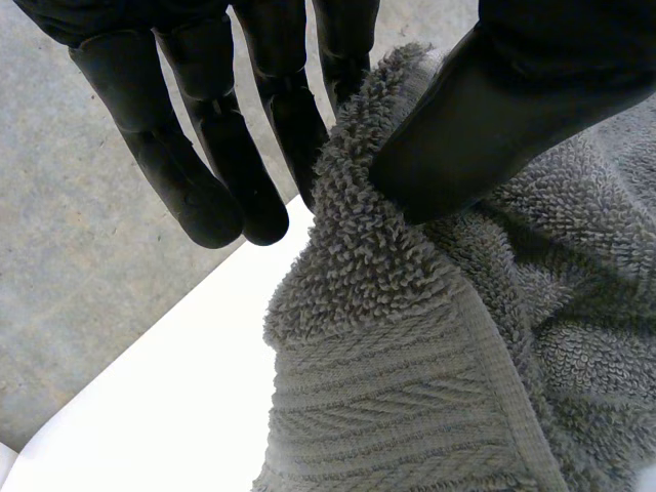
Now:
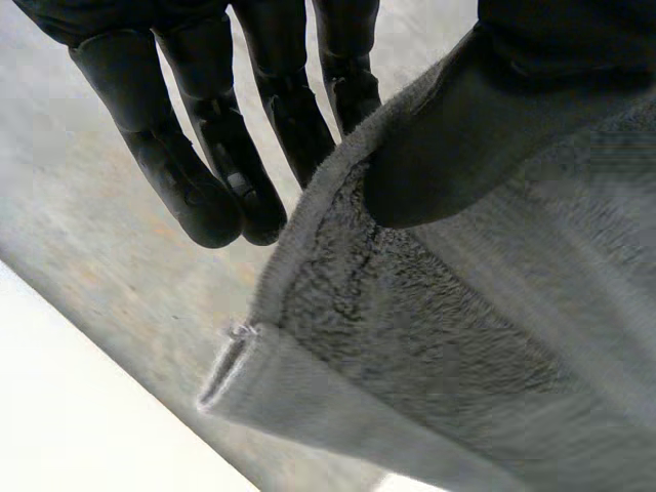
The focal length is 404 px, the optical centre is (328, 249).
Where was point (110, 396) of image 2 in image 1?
out of view
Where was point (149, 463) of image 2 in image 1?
out of view
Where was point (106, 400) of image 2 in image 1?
out of view
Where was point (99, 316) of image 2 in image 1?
out of view
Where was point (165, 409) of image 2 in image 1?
out of view
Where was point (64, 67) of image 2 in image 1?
out of view
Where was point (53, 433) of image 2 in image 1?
out of view
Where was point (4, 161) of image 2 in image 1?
out of view
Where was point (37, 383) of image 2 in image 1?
out of view
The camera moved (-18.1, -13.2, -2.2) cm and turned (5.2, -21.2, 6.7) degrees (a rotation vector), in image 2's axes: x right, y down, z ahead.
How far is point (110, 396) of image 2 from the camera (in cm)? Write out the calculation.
In image 1: out of view, so can't triangulate
Estimated depth ≈ 66.6 cm
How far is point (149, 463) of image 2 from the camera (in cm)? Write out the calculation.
In image 1: out of view, so can't triangulate
Estimated depth ≈ 65.9 cm
